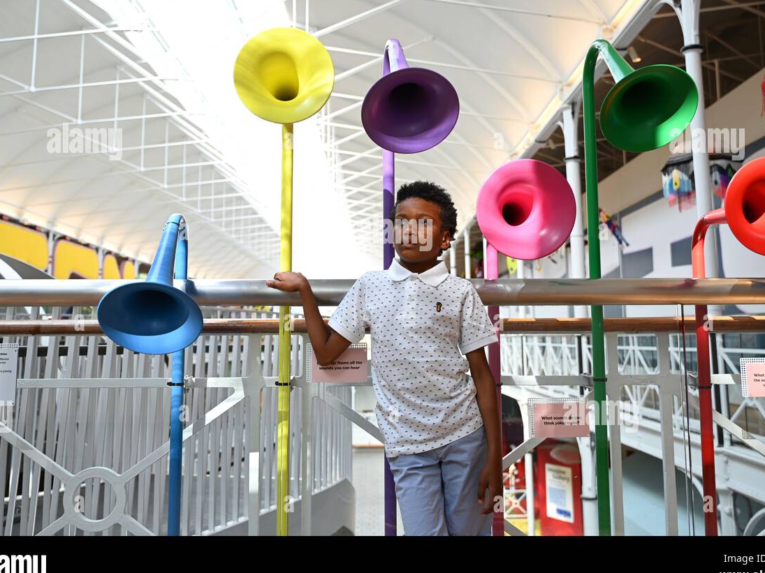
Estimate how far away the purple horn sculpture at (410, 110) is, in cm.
157.0
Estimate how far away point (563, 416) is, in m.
1.71
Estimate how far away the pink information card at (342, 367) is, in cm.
161.4
